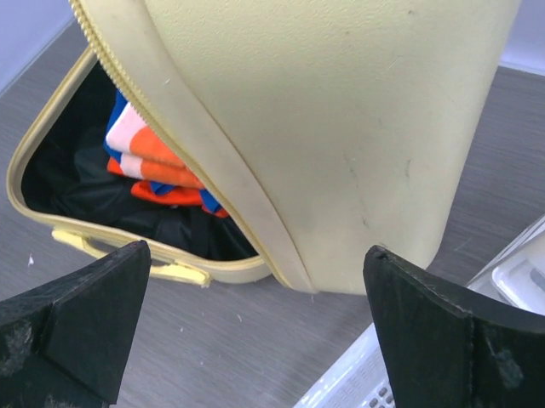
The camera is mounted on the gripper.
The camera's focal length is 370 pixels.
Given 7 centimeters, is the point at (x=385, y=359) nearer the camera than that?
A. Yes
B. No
B.
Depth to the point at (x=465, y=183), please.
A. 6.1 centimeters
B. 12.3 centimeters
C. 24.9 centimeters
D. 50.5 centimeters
D.
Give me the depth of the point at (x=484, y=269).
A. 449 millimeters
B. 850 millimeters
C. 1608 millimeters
A.
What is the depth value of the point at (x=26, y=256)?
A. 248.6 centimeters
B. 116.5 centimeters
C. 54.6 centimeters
C.
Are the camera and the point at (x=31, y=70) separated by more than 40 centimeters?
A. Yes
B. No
A.
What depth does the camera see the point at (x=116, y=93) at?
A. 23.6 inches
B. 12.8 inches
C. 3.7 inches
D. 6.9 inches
A.
